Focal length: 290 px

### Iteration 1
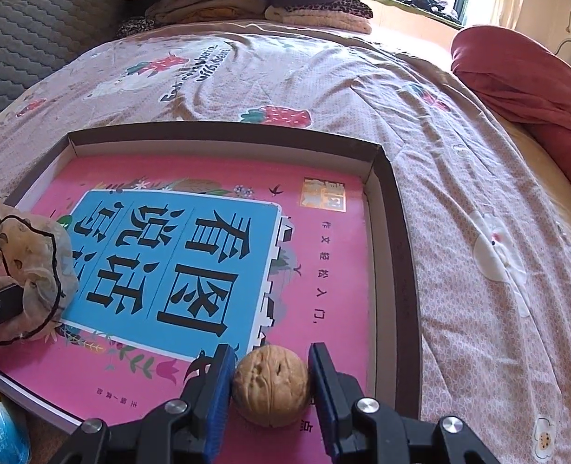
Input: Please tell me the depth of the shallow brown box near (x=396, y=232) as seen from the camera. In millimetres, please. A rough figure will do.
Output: approximately 160mm
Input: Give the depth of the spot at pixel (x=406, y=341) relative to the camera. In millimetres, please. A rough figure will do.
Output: approximately 115mm
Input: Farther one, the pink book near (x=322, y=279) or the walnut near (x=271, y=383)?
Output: the pink book

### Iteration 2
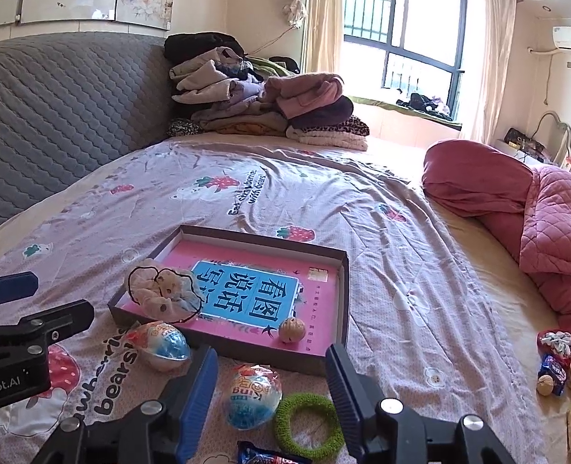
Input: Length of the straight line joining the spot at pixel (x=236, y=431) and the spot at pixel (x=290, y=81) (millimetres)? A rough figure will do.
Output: approximately 1330mm

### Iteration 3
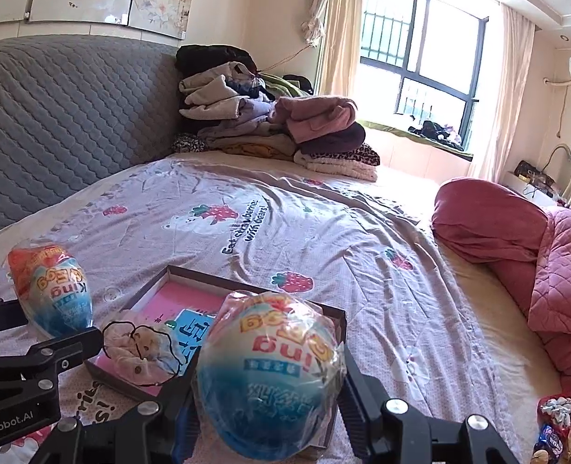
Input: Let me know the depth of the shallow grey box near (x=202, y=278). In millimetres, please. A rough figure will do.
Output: approximately 444mm
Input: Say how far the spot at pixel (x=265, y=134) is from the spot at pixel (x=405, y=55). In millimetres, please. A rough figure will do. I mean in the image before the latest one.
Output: approximately 2689mm

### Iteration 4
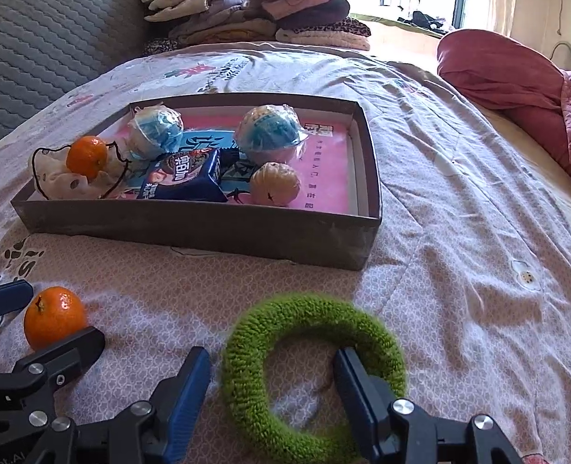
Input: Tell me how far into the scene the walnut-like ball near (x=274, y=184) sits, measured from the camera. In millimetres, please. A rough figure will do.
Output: approximately 171mm

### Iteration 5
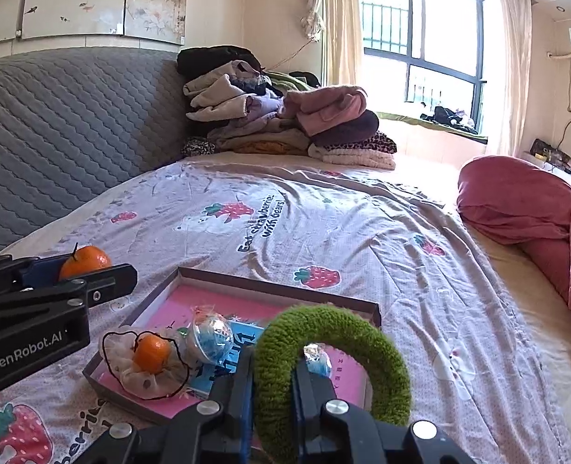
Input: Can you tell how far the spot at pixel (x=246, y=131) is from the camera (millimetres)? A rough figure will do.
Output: approximately 1264mm
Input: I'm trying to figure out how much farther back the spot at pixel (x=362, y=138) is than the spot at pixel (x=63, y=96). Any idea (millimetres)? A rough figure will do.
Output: approximately 504mm
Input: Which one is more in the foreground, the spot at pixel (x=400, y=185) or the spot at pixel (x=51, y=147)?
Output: the spot at pixel (x=51, y=147)
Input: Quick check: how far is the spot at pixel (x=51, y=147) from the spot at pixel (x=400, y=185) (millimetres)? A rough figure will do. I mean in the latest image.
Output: approximately 1146mm

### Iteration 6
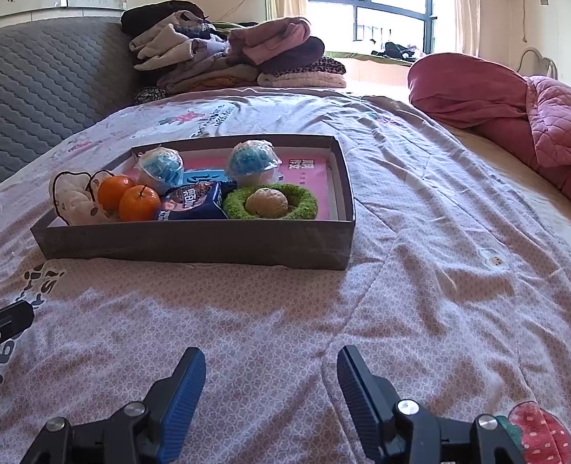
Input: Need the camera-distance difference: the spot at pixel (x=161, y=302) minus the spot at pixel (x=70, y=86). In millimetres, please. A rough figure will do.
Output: approximately -597mm
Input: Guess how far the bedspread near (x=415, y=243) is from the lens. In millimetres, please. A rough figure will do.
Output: approximately 207mm
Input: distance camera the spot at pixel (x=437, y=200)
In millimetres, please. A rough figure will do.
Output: approximately 260mm
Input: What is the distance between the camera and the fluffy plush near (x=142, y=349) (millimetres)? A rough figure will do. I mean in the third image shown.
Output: approximately 292mm
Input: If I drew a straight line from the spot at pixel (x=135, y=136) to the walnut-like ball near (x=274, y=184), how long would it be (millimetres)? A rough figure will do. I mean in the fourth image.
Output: approximately 135mm
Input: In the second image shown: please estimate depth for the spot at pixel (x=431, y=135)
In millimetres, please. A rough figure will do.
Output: approximately 2575mm
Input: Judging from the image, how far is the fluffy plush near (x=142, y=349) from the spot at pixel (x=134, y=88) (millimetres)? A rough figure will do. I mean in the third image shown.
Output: approximately 1135mm
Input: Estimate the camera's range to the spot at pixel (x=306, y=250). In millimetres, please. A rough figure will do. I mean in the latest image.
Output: approximately 189mm
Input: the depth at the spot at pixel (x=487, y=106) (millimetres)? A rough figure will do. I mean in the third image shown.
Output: approximately 2273mm
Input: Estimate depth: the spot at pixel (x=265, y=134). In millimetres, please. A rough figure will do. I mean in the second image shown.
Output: approximately 1329mm
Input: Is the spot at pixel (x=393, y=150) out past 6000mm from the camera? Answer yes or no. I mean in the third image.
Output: no
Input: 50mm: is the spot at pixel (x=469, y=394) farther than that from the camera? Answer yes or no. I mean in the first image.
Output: yes
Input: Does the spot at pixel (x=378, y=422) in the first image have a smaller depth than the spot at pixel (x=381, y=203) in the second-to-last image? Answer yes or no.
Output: yes
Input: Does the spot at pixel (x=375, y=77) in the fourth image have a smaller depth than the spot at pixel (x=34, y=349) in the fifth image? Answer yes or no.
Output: no
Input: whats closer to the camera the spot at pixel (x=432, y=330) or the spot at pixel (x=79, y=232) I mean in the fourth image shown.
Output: the spot at pixel (x=432, y=330)
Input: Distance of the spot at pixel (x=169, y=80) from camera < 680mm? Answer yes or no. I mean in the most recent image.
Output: no
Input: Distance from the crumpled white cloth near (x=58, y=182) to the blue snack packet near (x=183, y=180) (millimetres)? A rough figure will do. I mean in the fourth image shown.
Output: approximately 115mm
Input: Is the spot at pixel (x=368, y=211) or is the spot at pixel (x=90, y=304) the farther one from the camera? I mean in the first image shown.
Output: the spot at pixel (x=368, y=211)
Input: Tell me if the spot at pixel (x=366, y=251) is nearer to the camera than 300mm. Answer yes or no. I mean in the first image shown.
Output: yes
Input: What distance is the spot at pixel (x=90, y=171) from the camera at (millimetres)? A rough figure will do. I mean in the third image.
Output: approximately 824mm
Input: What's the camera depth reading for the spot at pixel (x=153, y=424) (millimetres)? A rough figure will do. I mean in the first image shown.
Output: approximately 53mm
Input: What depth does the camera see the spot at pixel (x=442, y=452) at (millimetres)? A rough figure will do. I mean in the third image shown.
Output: approximately 55mm
